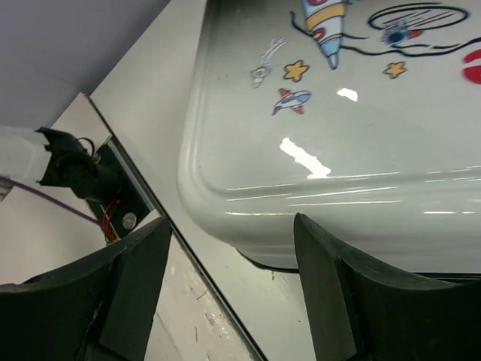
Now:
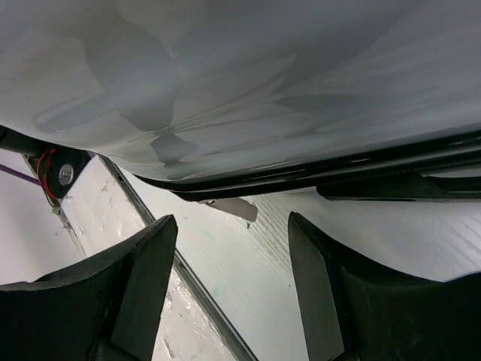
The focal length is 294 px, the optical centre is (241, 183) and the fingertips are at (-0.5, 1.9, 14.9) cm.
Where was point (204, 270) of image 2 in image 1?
[238, 306]
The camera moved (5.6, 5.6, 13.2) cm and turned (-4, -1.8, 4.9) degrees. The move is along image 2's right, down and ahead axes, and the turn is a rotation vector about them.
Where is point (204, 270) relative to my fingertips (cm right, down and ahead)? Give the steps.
In image 1: (238, 306)
Lens distortion: small
Without the rotation = (238, 306) rotated by (4, 1.8, -4.9) degrees = (257, 282)
Disparity in x = 257 − 204 = 53 px
Pixels from centre = 257 − 241 = 16 px
Depth = (focal length × move right − pixels from centre × move ahead) ÷ disparity = (294 × 5.6 − 16 × 13.2) ÷ 53 = (1646.4 − 211.2) ÷ 53 = 1435.2 ÷ 53 = 27.1 cm
Right of the camera = (x − centre x) × depth ÷ focal length = (204 − 241) × 27.1 ÷ 294 = -3.4 cm
Down from the camera = (y − centre y) × depth ÷ focal length = (270 − 183) × 27.1 ÷ 294 = 8.0 cm
Offset = (right, down, depth) − fingertips = (-3.4, 8.0, 27.1) − (-0.5, 1.9, 14.9) = (-2.9, 6.1, 12.2) cm
Between the fingers? no
